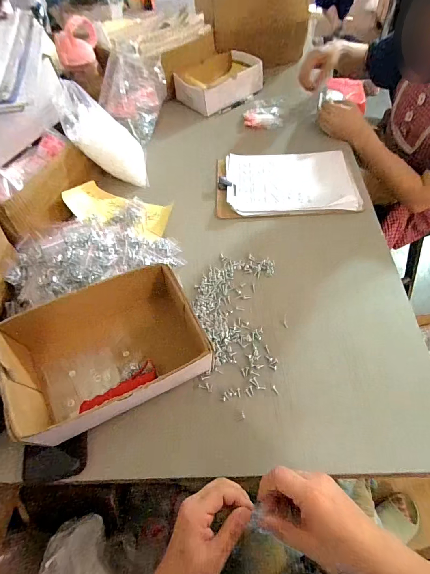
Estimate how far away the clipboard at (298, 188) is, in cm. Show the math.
Edge pixels: (219, 191), (357, 186)
Physical size ≈ 32.3 cm
Size in the image = √((357 − 219)² + (191 − 186)²) = 138 px
Focal length ≈ 300 px
Distance = focal length × physical size / size in the image = 300 × 32.3 / 138 = 70.2 cm
